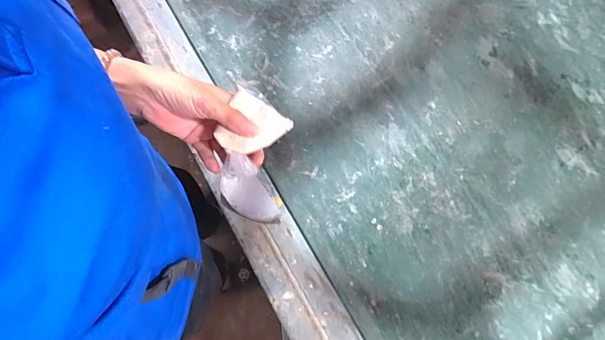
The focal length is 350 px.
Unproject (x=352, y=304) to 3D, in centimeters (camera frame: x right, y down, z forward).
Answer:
(7.0, 18.6, 48.9)

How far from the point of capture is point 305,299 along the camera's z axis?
49.4 cm

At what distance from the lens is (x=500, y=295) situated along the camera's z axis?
0.498 metres

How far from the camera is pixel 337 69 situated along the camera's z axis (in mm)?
618

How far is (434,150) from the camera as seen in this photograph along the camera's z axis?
0.569m

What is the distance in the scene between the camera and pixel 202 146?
1.238ft

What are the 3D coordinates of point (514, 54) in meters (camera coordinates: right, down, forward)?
(0.380, -0.207, 0.633)

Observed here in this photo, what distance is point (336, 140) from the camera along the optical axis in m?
0.571

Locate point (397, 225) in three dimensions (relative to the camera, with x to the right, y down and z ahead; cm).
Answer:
(14.3, 8.3, 52.9)

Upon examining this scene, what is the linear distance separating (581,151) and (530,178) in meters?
0.104

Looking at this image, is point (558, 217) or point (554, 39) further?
point (554, 39)

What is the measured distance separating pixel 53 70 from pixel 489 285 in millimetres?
553

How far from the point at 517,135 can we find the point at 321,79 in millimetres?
338

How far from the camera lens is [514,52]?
63.5cm

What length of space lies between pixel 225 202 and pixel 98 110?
33.5 cm

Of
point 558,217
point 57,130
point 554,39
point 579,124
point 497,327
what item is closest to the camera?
point 57,130

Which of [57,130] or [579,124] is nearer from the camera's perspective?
[57,130]

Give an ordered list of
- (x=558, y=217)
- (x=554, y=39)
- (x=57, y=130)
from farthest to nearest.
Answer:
(x=554, y=39)
(x=558, y=217)
(x=57, y=130)

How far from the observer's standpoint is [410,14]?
2.177 ft

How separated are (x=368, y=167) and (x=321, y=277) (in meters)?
0.182

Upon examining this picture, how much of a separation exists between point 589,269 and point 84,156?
63.8 centimetres

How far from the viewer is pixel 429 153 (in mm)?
567
